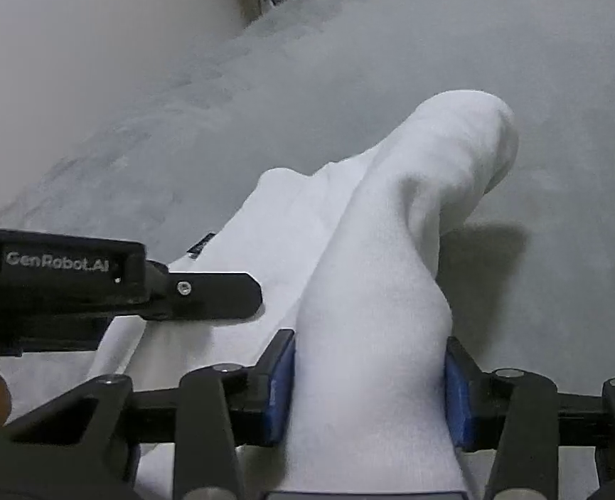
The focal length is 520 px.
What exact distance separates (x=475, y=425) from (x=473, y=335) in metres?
0.15

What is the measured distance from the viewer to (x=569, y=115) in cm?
38.6

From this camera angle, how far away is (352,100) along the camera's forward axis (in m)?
0.59

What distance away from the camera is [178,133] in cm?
71.2

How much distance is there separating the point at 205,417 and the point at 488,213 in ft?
0.88

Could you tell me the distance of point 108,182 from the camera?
0.64m

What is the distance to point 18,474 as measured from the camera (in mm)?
59

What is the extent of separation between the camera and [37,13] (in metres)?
1.44

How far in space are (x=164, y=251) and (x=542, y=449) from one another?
1.272ft

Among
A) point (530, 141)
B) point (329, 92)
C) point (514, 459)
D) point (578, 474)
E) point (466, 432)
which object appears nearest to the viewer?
point (514, 459)

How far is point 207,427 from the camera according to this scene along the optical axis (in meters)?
0.08

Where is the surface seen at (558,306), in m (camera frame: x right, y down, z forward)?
(0.118, 0.028, 0.229)

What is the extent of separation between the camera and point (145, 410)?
88 mm

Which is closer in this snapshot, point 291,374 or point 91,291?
point 291,374

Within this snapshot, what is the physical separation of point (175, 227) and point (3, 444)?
0.40m

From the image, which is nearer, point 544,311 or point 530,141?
point 544,311

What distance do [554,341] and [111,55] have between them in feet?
6.26

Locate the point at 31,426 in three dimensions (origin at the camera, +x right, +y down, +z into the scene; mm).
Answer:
(-45, 29, 74)

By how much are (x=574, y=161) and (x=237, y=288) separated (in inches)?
10.41

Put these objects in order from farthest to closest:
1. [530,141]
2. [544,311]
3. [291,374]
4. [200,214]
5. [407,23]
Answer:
[407,23], [200,214], [530,141], [544,311], [291,374]

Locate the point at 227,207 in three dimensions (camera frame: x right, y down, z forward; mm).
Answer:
(-69, -36, 451)

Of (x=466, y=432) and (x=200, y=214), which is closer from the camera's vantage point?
(x=466, y=432)

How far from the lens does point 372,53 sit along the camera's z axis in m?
0.75
